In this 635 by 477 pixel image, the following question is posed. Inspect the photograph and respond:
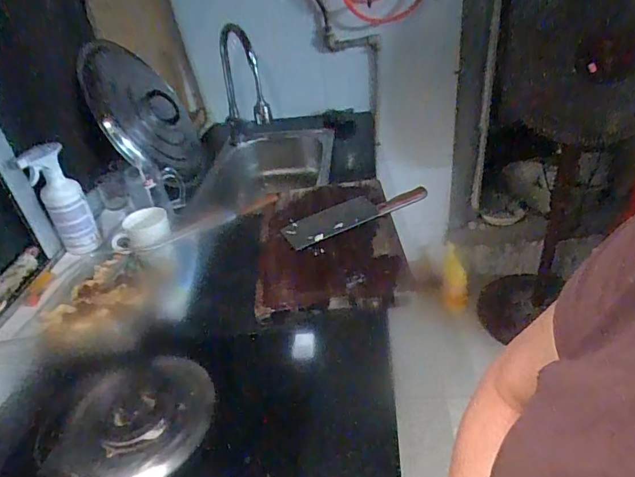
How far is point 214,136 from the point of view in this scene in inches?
47.22

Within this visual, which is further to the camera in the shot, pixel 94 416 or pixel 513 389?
pixel 94 416

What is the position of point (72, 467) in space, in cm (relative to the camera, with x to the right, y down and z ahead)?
(-29.5, 27.6, 54.6)

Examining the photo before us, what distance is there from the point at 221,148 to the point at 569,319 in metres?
1.071

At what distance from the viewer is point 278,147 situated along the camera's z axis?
1.316 metres

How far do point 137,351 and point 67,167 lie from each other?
0.454 meters

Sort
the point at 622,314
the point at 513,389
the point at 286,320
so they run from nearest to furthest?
the point at 622,314
the point at 513,389
the point at 286,320

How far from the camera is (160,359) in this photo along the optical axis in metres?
0.686

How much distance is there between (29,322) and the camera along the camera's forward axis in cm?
67.8

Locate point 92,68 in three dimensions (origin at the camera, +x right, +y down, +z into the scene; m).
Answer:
(-0.446, -0.336, 0.896)

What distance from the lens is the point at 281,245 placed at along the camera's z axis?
88.1 centimetres

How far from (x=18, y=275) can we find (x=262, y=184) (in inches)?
28.28

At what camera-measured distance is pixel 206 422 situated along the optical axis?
2.097ft

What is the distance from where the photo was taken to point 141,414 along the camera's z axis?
608 millimetres

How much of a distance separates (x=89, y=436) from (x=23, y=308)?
0.283m

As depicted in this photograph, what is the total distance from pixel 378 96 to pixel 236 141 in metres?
0.501

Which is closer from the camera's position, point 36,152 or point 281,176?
point 36,152

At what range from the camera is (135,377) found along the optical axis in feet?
2.115

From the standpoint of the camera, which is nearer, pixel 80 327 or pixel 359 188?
pixel 80 327

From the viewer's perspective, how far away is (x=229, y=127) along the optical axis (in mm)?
1233

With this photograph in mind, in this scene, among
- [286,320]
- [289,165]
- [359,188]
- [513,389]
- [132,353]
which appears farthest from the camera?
[289,165]

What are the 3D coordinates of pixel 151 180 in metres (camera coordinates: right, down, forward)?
(-0.354, -0.123, 0.960)

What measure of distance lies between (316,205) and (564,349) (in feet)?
2.457
